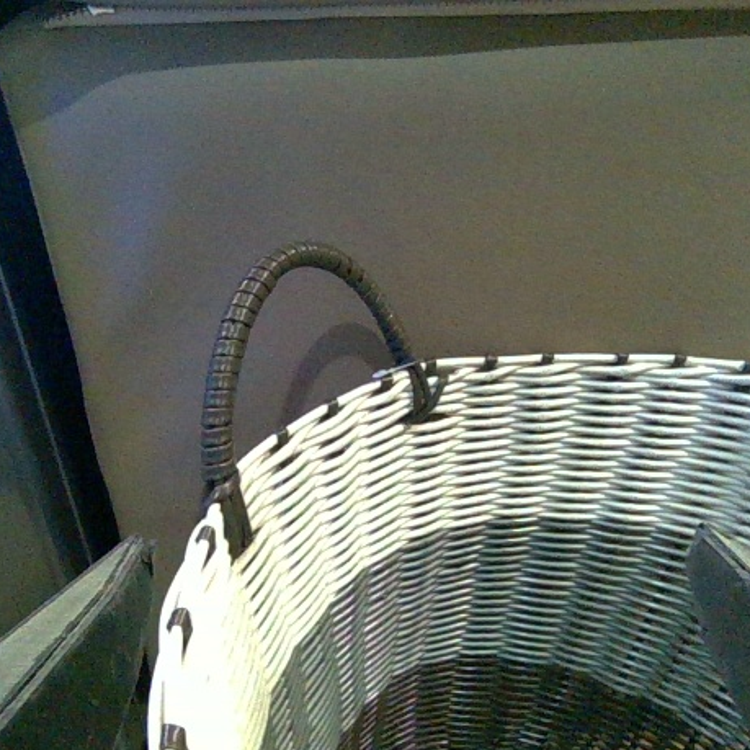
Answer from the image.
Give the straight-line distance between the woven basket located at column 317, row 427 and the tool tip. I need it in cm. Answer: 20.6
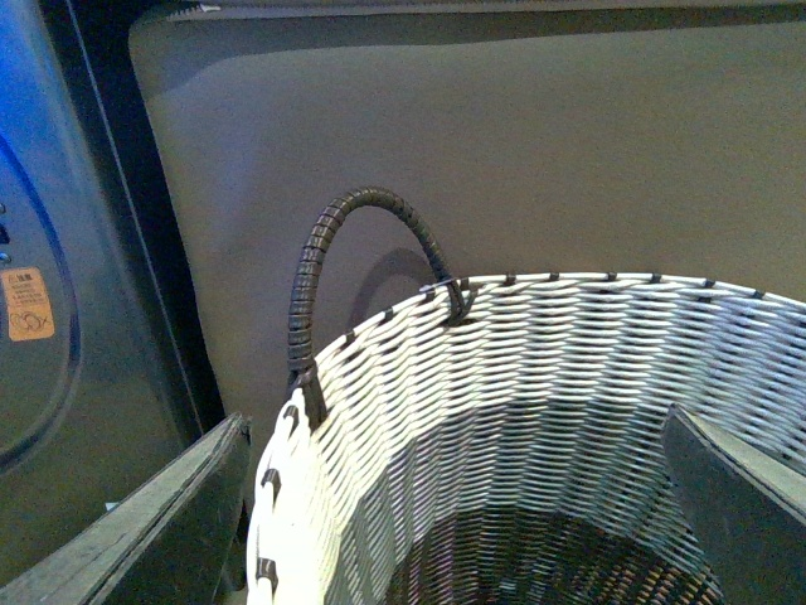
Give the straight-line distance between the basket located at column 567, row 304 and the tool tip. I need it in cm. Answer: 29.7
